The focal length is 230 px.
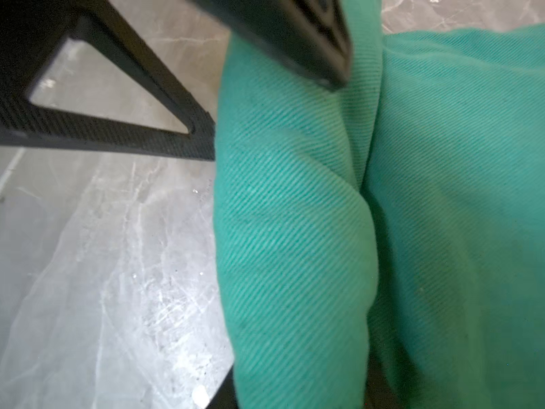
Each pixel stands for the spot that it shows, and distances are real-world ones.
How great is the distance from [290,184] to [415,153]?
2.76 inches

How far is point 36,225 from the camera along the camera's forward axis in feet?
0.483

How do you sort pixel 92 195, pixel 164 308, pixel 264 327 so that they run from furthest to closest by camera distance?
pixel 92 195, pixel 164 308, pixel 264 327

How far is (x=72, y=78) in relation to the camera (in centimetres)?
17.7

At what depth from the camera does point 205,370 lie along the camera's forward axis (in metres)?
0.116

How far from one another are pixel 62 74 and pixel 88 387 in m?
0.186

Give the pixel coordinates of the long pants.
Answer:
(462, 212)

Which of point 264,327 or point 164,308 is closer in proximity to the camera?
point 264,327

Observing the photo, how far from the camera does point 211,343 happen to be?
0.119 m

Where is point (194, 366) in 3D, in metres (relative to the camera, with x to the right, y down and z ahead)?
(-0.038, 0.075, 0.118)

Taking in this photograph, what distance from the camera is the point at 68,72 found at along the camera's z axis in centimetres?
17.8

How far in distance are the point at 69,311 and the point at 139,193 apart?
0.214 ft

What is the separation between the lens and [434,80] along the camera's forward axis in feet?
0.397

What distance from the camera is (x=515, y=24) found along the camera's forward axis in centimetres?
15.3

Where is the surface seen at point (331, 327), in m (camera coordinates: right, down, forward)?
(0.017, 0.033, 0.064)

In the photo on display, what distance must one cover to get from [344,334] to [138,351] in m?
0.110

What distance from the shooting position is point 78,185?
153mm
